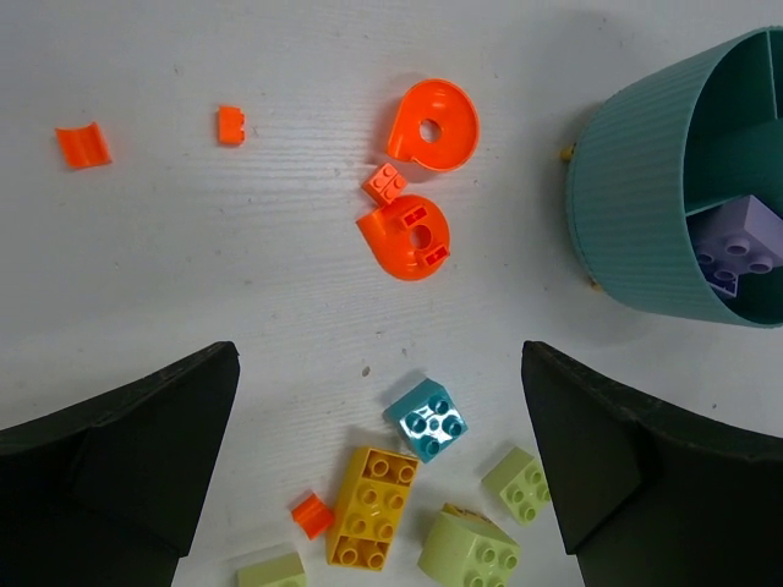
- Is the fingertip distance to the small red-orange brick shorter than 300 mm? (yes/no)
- yes
